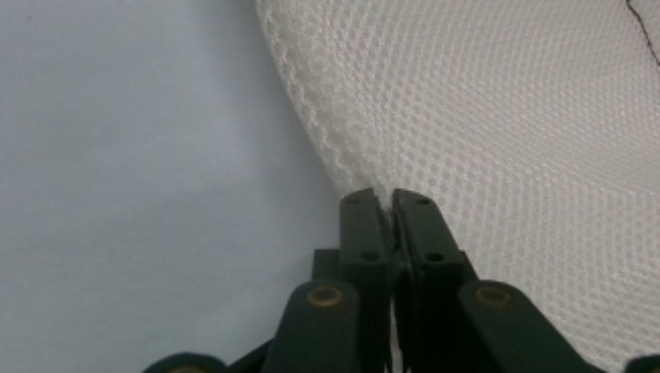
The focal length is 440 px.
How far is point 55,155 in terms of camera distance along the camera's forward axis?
0.377ft

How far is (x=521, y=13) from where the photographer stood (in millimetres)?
168

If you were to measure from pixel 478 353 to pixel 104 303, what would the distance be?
0.295 ft

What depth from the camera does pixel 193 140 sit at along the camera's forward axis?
0.127 m

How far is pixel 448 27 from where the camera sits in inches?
6.04

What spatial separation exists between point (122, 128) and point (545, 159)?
0.460ft

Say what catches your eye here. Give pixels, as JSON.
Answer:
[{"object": "mesh hem", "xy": [318, 128]}]

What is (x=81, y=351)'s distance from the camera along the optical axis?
10.4 centimetres

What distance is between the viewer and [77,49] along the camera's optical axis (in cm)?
12.4

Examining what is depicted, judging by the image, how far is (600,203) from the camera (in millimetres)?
160

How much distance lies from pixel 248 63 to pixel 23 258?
3.15 inches

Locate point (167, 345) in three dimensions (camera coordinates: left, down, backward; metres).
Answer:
(0.041, 0.040, -0.109)

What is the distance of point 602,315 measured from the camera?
0.462 ft

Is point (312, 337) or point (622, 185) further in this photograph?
point (622, 185)

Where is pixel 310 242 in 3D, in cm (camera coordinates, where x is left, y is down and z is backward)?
(0.5, 1.6, -12.8)

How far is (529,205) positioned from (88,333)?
0.441ft

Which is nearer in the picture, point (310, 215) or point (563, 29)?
point (310, 215)
